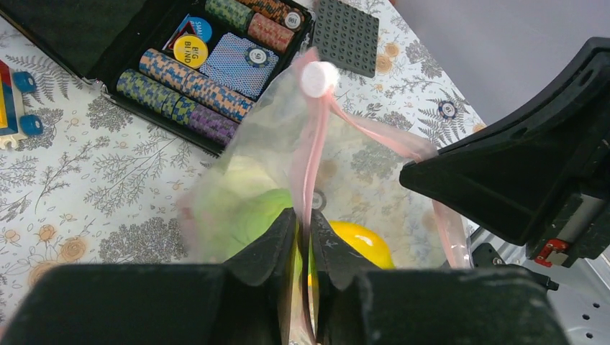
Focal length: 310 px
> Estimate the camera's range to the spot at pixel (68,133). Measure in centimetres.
42.7 cm
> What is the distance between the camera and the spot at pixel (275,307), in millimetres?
74 mm
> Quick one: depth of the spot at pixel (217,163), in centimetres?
45.9 cm
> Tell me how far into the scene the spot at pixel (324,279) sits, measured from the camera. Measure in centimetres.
6.9 cm
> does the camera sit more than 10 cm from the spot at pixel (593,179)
yes
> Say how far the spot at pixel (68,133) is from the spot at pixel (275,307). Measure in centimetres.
48.9 cm
